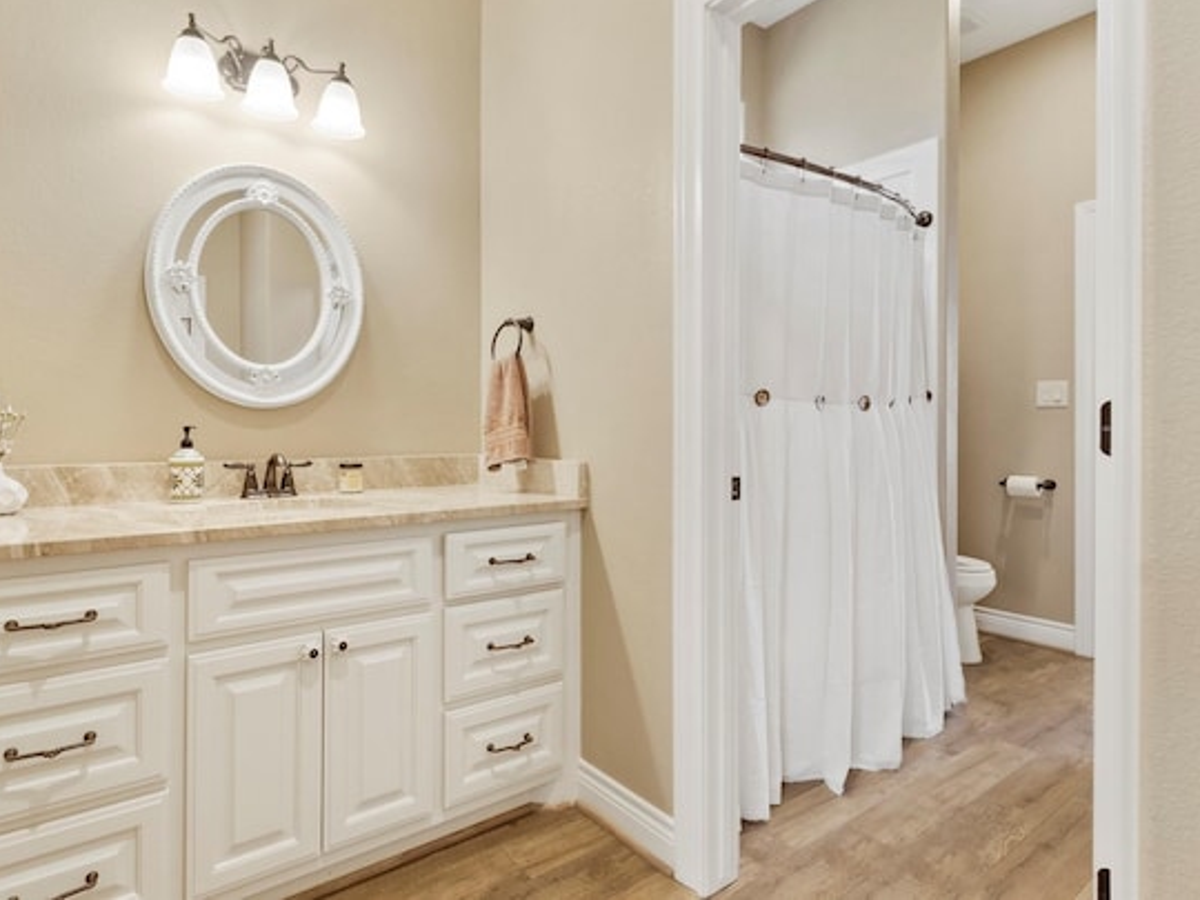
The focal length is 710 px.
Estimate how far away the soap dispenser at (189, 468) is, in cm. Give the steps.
Edges: (186, 425), (186, 501)
Actual size ≈ 20.9 cm
Size in the image = 501 − 425 = 76 px
Distance from the camera = focal length × actual size / size in the image = 710 × 20.9 / 76 = 195.2 cm
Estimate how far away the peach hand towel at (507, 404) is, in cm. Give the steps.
Edges: (510, 353), (510, 465)
Actual size ≈ 34.1 cm
Size in the image = 465 − 353 = 112 px
Distance from the camera = focal length × actual size / size in the image = 710 × 34.1 / 112 = 216.2 cm
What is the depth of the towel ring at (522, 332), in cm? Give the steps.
Edges: (492, 334), (533, 334)
Actual size ≈ 13.6 cm
Size in the image = 533 − 492 = 41 px
Distance from the camera = focal length × actual size / size in the image = 710 × 13.6 / 41 = 235.5 cm
